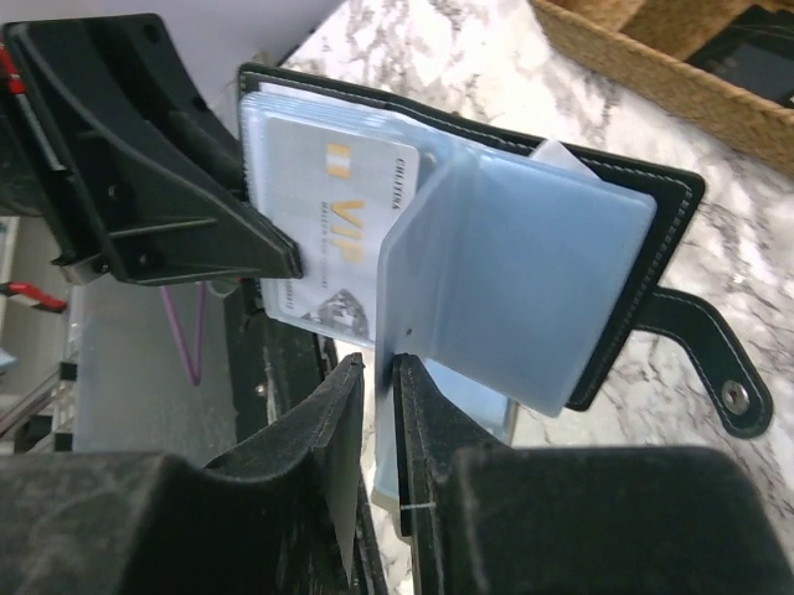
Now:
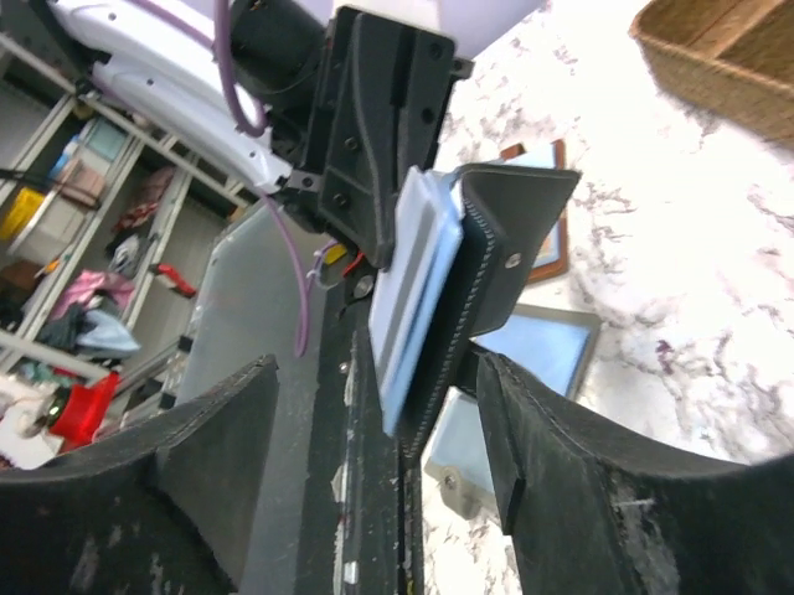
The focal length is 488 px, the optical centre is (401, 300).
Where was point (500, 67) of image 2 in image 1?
[373, 17]
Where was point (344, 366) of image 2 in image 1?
[260, 388]
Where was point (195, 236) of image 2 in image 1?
hidden
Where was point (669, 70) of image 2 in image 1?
[566, 35]
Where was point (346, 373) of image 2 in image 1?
[265, 396]
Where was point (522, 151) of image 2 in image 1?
hidden
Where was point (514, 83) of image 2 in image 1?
[392, 39]
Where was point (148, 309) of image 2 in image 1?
[13, 312]
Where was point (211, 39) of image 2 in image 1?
out of view
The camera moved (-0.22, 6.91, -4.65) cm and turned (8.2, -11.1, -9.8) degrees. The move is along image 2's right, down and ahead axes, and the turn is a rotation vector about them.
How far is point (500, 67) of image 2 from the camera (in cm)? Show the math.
Same point in image 1: (373, 17)
Lens distortion: small
Without the rotation = (373, 17) rotated by (-8.2, 11.1, 9.8) degrees = (507, 107)
Disparity in y = 107 - 67 = 40 px
Pixels from centre = 107 - 300 = -193 px
Depth = (focal length * move down - pixels from centre * move ahead) / disparity = (488 * 6.91 - (-193) * (-4.65)) / 40 = (3372.08 - 897.45) / 40 = 2474.63 / 40 = 61.9 cm
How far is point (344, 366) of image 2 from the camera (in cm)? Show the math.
Same point in image 1: (260, 388)
Lens distortion: small
Without the rotation = (260, 388) rotated by (-8.2, 11.1, 9.8) degrees = (336, 440)
Disparity in y = 440 - 366 = 74 px
Pixels from centre = 440 - 300 = 140 px
Depth = (focal length * move down - pixels from centre * move ahead) / disparity = (488 * 6.91 - 140 * (-4.65)) / 74 = (3372.08 - (-651)) / 74 = 4023.08 / 74 = 54.4 cm
